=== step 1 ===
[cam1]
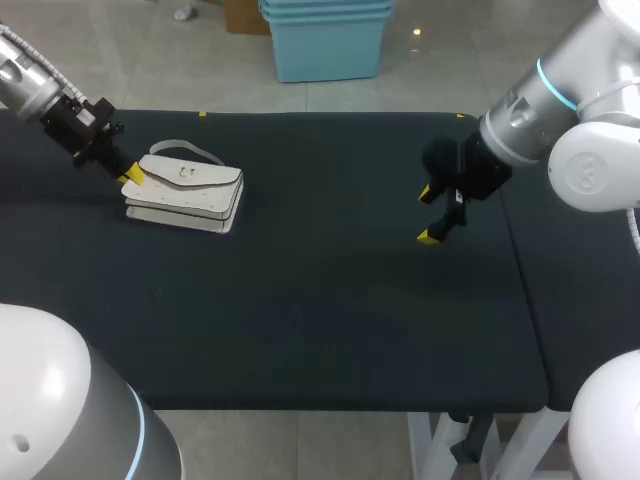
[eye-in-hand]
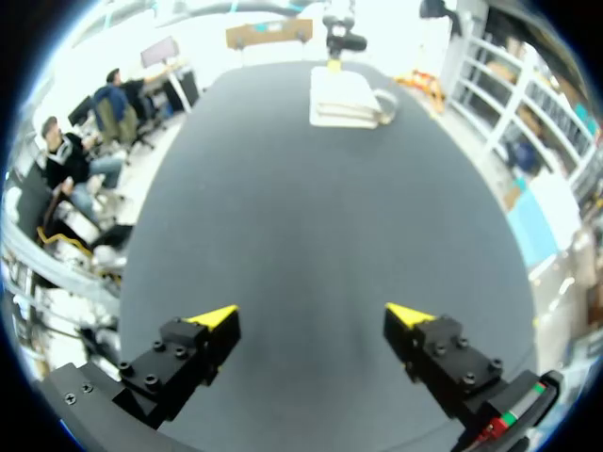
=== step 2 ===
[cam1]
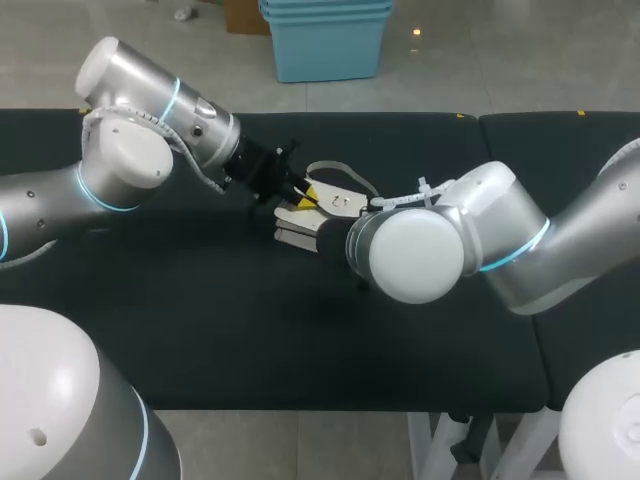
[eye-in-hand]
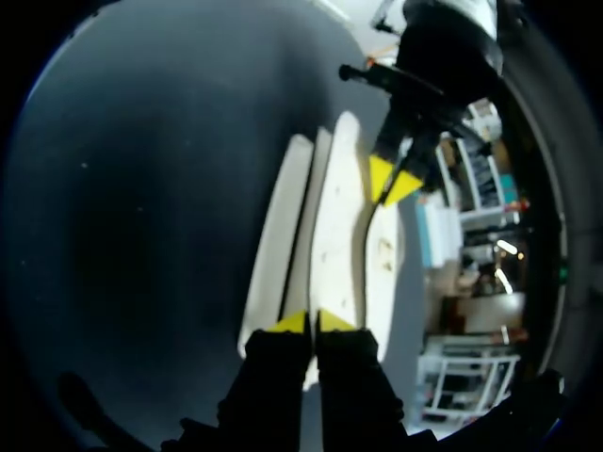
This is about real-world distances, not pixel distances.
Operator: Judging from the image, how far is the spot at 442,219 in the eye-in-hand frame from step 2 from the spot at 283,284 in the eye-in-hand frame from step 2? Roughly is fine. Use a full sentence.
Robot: Taking depth into account, the spot at 442,219 in the eye-in-hand frame from step 2 and the spot at 283,284 in the eye-in-hand frame from step 2 are 1662 millimeters apart.
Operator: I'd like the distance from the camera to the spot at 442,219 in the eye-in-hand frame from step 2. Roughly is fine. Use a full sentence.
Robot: The camera sees the spot at 442,219 in the eye-in-hand frame from step 2 at a depth of 1387 millimeters.
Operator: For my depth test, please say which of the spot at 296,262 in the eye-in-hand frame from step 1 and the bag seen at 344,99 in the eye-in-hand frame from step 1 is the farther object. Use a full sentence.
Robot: Between the bag seen at 344,99 in the eye-in-hand frame from step 1 and the spot at 296,262 in the eye-in-hand frame from step 1, the one that lies farther from the camera is the bag seen at 344,99 in the eye-in-hand frame from step 1.
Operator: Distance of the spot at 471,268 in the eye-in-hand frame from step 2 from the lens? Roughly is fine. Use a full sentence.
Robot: Looking through the camera, the spot at 471,268 in the eye-in-hand frame from step 2 is about 2675 millimeters away.
